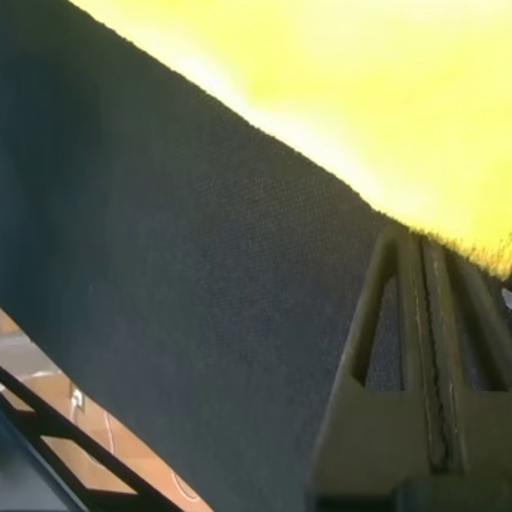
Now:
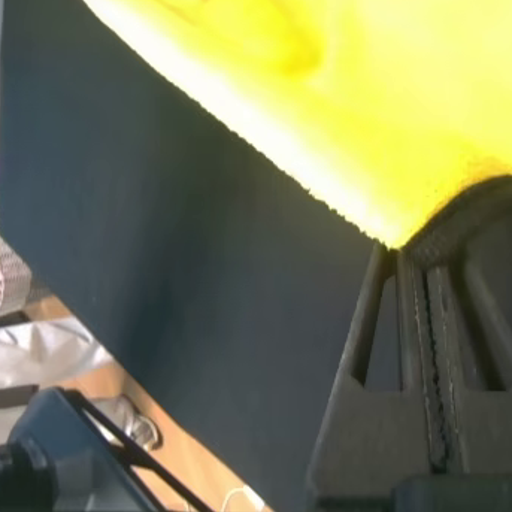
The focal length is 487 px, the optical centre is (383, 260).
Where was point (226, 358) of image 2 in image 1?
[126, 317]
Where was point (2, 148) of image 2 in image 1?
out of view
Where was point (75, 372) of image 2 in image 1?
hidden
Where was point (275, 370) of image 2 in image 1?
[189, 337]
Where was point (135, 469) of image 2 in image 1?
[46, 440]
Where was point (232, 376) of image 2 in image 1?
[137, 341]
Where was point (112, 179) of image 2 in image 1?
out of view
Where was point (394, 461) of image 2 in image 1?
on the gripper
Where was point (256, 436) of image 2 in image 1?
[175, 417]
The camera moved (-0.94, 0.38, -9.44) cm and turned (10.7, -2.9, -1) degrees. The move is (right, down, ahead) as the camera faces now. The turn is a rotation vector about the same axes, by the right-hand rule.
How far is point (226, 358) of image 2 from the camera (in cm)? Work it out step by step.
In image 1: (126, 317)
Lens distortion: small
Without the rotation = (126, 317) rotated by (-10.7, 2.9, 1) degrees = (146, 405)
Shift in x = 146 − 226 = -80 px
Pixels from centre = 146 − 383 = -237 px
Depth = (focal length × move right − pixels from centre × move ahead) ÷ shift = (487 × (-0.94) − (-237) × (-9.44)) ÷ (-80) = (-457.78 − 2237.28) ÷ (-80) = -2695.06 ÷ (-80) = 33.7 cm
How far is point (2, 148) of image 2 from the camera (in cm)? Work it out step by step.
In image 1: out of view, so can't triangulate
Depth ≈ 51.9 cm
